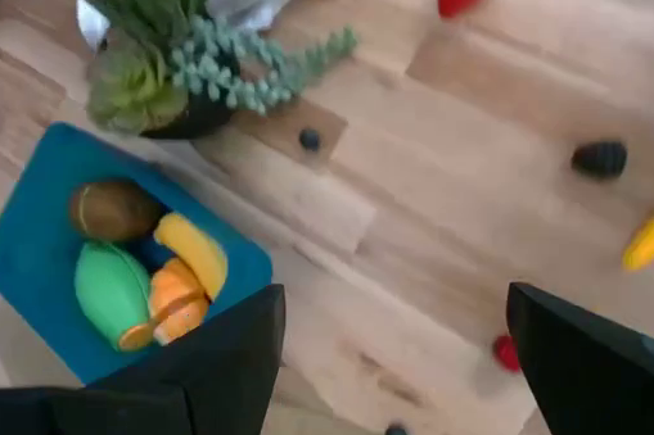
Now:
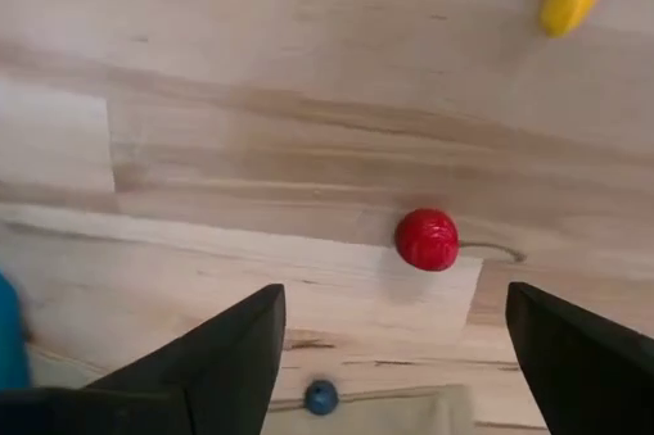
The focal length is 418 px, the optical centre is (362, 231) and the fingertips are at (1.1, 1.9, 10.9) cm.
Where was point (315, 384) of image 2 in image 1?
[396, 427]
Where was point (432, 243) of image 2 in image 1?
[515, 353]
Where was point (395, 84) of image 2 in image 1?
[526, 260]
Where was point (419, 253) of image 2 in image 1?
[504, 358]
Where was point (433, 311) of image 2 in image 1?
[499, 412]
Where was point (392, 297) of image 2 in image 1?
[476, 387]
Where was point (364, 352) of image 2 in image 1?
[440, 421]
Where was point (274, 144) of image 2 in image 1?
[447, 264]
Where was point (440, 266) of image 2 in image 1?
[515, 370]
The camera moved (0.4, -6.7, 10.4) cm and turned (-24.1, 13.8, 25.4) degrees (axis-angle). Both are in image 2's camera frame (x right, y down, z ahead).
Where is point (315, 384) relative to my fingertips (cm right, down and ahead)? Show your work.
In image 1: (396, 427)
Lens distortion: small
With the camera's turn undone = (396, 427) rotated by (24.1, -13.8, -25.4) degrees = (335, 234)
Shift in y = 234 - 384 = -150 px
Pixels from centre = 234 - 231 = 3 px
Depth = (focal length · move down - pixels from centre · move ahead) / shift = (418 · (-6.7) - 3 · 10.4) / (-150) = (-2800.6 - 31.2) / (-150) = -2831.8 / (-150) = 18.9 cm
Right of the camera = (x - centre x) · depth / focal length = (315 - 362) · 18.9 / 418 = -2.1 cm
Down from the camera = (y - centre y) · depth / focal length = (384 - 231) · 18.9 / 418 = 6.9 cm
Offset = (right, down, depth) - fingertips = (-2.1, 6.9, 18.9) - (1.1, 1.9, 10.9) = (-3.2, 5.0, 8.0) cm
If I closed now, would that point be between the fingertips? no
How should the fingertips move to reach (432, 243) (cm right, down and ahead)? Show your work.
In image 1: (515, 353)
Lens distortion: small
With the camera's turn undone = (515, 353) rotated by (24.1, -13.8, -25.4) degrees = (406, 125)
Shift in y = 125 - 243 = -118 px
Pixels from centre = 125 - 231 = -106 px
Depth = (focal length · move down - pixels from centre · move ahead) / shift = (418 · (-6.7) - (-106) · 10.4) / (-118) = (-2800.6 - (-1102.4)) / (-118) = -1698.2 / (-118) = 14.4 cm
Right of the camera = (x - centre x) · depth / focal length = (432 - 362) · 14.4 / 418 = 2.4 cm
Down from the camera = (y - centre y) · depth / focal length = (243 - 231) · 14.4 / 418 = 0.4 cm
Offset = (right, down, depth) - fingertips = (2.4, 0.4, 14.4) - (1.1, 1.9, 10.9) = (1.3, -1.5, 3.5) cm
If I closed now, would that point be between the fingertips? no
